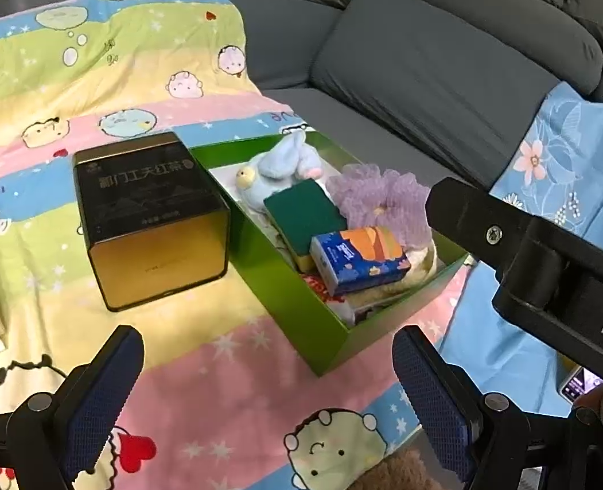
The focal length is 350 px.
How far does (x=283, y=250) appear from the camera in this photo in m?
0.339

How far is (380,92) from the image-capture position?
74.6 centimetres

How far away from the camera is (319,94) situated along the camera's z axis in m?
0.849

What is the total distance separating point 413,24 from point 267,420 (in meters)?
0.867

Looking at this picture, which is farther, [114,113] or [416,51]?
[416,51]

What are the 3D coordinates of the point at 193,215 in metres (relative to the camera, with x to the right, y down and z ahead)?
(-0.085, -0.023, 0.270)

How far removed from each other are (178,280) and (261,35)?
2.229 ft

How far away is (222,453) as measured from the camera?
22.3 cm

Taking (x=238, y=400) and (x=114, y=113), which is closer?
(x=238, y=400)

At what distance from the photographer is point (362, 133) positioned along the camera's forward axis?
2.386ft

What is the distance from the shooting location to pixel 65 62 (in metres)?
0.468

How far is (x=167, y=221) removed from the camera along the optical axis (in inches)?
10.18

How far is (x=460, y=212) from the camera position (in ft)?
0.323

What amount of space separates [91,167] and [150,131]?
0.247 meters

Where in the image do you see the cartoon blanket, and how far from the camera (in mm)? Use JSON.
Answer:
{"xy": [3, 109], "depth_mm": 413}

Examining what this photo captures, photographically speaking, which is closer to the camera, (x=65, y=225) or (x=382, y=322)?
(x=382, y=322)

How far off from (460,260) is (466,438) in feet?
1.006

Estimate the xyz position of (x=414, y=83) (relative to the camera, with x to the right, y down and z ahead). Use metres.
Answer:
(0.259, -0.355, 0.704)
